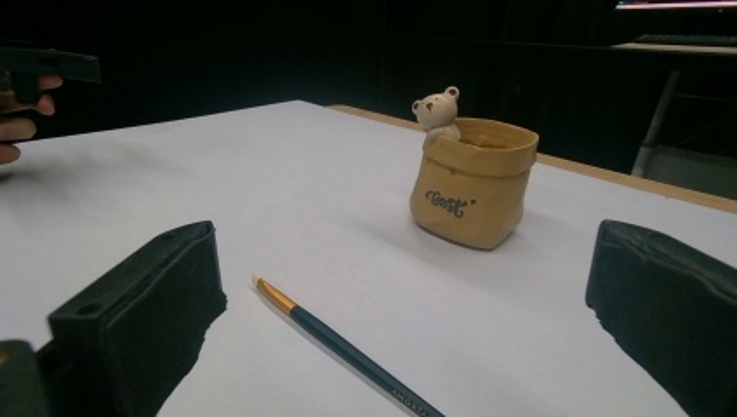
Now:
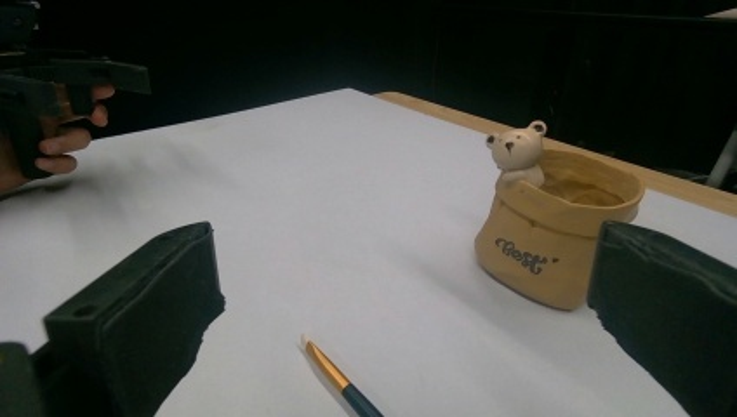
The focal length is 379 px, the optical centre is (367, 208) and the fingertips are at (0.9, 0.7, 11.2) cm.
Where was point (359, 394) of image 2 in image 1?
[307, 314]
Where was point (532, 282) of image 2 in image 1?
[457, 226]
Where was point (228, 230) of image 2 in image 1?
[183, 207]
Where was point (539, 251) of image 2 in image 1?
[460, 195]
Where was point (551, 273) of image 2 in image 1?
[471, 215]
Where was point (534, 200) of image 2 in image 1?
[452, 150]
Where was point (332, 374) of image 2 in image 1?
[281, 299]
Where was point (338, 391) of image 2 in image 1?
[286, 315]
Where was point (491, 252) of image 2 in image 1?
[422, 206]
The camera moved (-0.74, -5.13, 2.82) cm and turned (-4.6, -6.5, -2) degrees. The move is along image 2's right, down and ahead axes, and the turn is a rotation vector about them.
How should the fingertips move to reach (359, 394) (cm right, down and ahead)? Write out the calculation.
In image 1: (307, 314)
Lens distortion: small
Without the rotation = (307, 314) rotated by (4.6, 6.5, 2) degrees = (348, 279)
Shift in y = 279 - 394 = -115 px
Pixels from centre = 279 - 208 = 71 px
Depth = (focal length * move down - pixels from centre * move ahead) / shift = (379 * (-5.13) - 71 * 2.82) / (-115) = (-1944.27 - 200.22) / (-115) = -2144.49 / (-115) = 18.6 cm
Right of the camera = (x - centre x) * depth / focal length = (359 - 367) * 18.6 / 379 = -0.4 cm
Down from the camera = (y - centre y) * depth / focal length = (394 - 208) * 18.6 / 379 = 9.1 cm
From the fingertips = (right, down, depth) - fingertips = (-0.4, 9.1, 18.6) - (0.9, 0.7, 11.2) = (-1.3, 8.4, 7.4) cm
Would closing now pinch that exact spot? no
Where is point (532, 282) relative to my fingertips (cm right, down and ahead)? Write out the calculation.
In image 1: (457, 226)
Lens distortion: small
Without the rotation = (457, 226) rotated by (4.6, 6.5, 2) degrees = (504, 200)
Shift in y = 200 - 282 = -82 px
Pixels from centre = 200 - 208 = -8 px
Depth = (focal length * move down - pixels from centre * move ahead) / shift = (379 * (-5.13) - (-8) * 2.82) / (-82) = (-1944.27 - (-22.56)) / (-82) = -1921.71 / (-82) = 23.4 cm
Right of the camera = (x - centre x) * depth / focal length = (532 - 367) * 23.4 / 379 = 10.2 cm
Down from the camera = (y - centre y) * depth / focal length = (282 - 208) * 23.4 / 379 = 4.6 cm
From the fingertips = (right, down, depth) - fingertips = (10.2, 4.6, 23.4) - (0.9, 0.7, 11.2) = (9.3, 3.9, 12.2) cm
Would closing now pinch that exact spot? no
